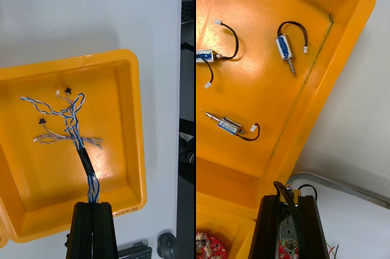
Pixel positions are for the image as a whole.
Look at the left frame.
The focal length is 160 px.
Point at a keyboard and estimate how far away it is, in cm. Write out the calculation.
Location: (135, 251)
Edge pixels: (120, 250), (151, 250)
Apparent size = 151 - 120 = 31 px
True size ≈ 9.7 cm
Depth = focal length * true size / apparent size = 160 * 9.7 / 31 = 50.1 cm
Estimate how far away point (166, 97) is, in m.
0.378
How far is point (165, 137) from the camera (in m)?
0.410
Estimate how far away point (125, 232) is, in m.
0.477
